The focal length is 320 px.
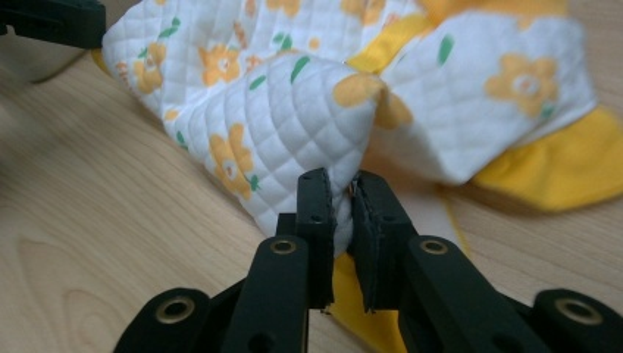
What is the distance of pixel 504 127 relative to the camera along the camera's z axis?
109mm

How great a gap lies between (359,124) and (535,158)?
0.084 m

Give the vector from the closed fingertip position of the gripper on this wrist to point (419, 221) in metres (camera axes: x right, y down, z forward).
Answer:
(0.038, 0.013, 0.025)

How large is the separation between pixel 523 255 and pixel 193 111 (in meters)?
0.159

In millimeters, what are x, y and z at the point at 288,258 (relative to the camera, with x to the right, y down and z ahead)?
(-4, 16, 64)

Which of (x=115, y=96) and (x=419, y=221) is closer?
(x=419, y=221)

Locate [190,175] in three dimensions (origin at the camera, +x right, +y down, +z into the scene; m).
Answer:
(-0.069, 0.000, 0.181)

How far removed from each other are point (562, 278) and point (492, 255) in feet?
0.075

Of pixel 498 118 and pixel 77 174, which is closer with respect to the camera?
pixel 498 118

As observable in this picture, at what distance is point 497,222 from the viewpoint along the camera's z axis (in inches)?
5.13

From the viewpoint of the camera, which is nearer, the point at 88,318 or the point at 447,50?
the point at 447,50

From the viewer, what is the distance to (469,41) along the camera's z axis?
0.110 metres

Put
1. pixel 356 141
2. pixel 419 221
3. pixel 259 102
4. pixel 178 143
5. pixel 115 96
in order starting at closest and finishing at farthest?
pixel 356 141 < pixel 259 102 < pixel 419 221 < pixel 178 143 < pixel 115 96

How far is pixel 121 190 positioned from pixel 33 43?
0.549 feet

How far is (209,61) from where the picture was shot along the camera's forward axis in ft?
0.575

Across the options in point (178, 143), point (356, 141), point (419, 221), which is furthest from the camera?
point (178, 143)

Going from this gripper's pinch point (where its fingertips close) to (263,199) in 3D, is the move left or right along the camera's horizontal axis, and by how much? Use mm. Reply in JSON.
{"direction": "left", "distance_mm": 25}

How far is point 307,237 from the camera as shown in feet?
0.237

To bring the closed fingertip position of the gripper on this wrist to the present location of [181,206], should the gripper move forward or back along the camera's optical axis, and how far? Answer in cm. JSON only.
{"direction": "forward", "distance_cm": 5.9}

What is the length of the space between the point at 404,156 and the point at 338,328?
0.065 m

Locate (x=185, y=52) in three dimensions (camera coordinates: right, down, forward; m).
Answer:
(-0.065, -0.065, 0.166)

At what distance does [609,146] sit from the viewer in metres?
0.105

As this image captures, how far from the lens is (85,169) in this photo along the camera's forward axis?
0.204m

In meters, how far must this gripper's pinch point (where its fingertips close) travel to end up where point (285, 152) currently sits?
0.026

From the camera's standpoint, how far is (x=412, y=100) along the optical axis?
124mm

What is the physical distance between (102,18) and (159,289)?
0.151 metres

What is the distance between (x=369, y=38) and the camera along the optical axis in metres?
0.180
